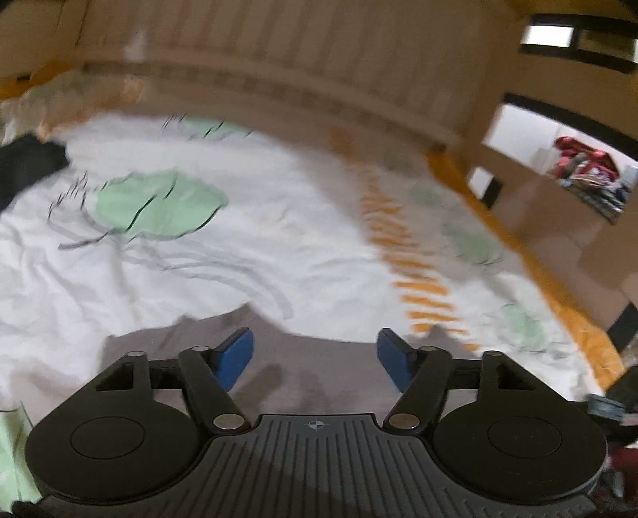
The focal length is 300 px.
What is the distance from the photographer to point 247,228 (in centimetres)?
42.0

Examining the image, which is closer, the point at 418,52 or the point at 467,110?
the point at 418,52

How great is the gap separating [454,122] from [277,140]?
0.87 m

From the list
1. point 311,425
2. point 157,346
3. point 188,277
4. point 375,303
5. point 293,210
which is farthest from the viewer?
point 293,210

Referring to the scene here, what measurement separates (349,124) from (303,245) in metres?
0.88

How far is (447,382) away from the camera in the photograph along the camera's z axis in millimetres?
76

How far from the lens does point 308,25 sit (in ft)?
2.85

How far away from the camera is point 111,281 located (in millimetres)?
257

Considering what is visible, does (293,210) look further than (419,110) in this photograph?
No

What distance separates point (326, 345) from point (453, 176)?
40.41 inches

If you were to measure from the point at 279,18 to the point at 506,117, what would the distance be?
1.13 m

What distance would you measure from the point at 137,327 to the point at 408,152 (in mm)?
1157

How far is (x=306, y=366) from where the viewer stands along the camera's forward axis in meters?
0.23

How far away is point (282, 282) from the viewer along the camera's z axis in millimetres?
349

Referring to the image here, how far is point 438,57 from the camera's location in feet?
3.13

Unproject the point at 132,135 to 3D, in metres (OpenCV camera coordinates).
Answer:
(-0.449, -0.320, 0.575)

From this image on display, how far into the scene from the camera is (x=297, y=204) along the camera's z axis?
536 mm

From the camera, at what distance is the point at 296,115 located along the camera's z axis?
40.52 inches

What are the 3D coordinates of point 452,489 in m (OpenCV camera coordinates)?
(0.026, 0.042, 0.039)

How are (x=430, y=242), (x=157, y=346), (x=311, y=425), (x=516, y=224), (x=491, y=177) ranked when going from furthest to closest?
(x=491, y=177)
(x=516, y=224)
(x=430, y=242)
(x=157, y=346)
(x=311, y=425)

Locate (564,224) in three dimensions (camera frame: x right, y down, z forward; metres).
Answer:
(0.752, -0.124, 0.646)

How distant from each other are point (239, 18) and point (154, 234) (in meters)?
1.04

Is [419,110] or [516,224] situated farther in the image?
[419,110]
